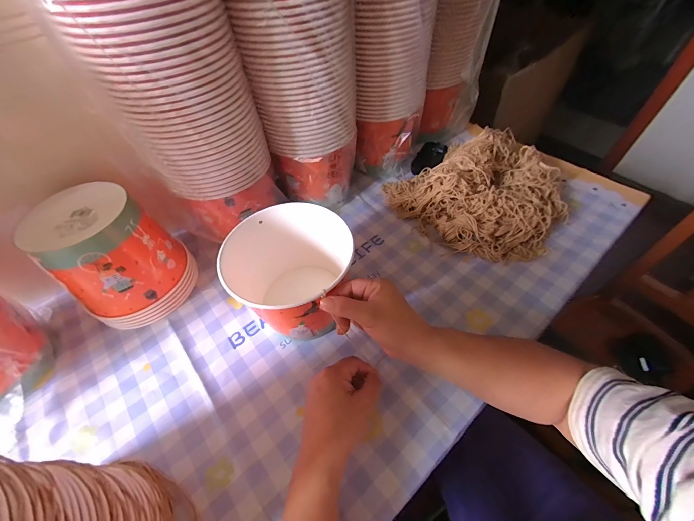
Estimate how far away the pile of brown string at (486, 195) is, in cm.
54.0
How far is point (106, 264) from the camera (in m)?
0.36
